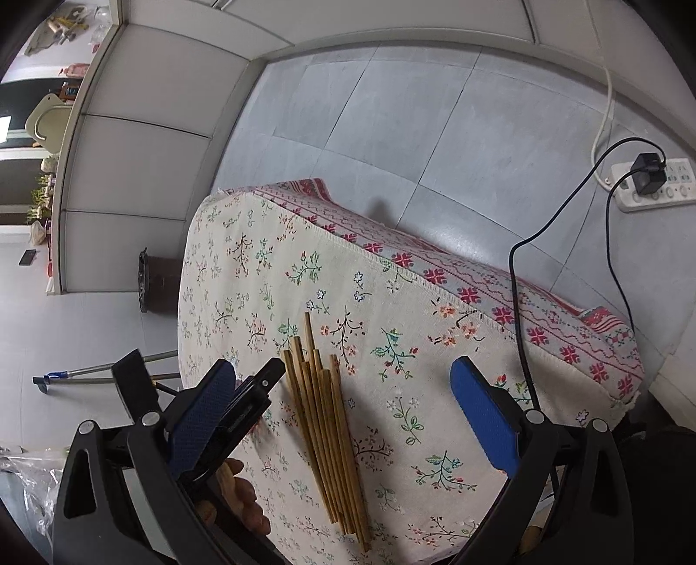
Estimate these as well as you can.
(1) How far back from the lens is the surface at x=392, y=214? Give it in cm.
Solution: About 50.6 cm.
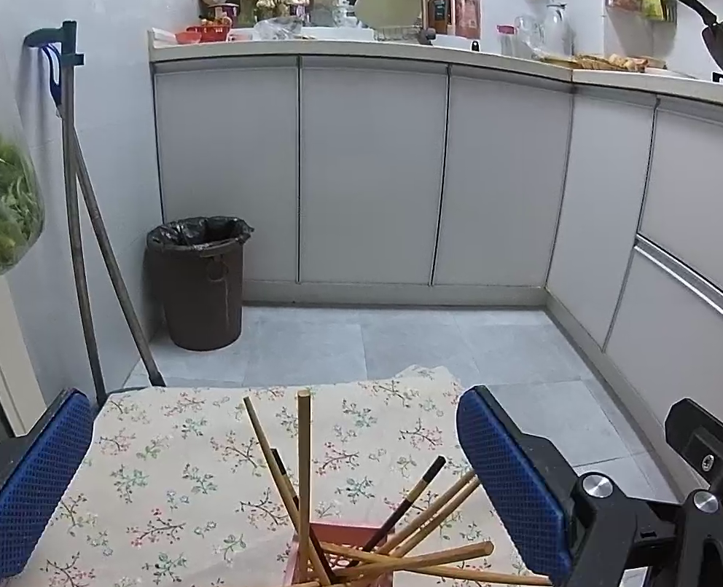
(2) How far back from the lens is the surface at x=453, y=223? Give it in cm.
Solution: About 130.2 cm.
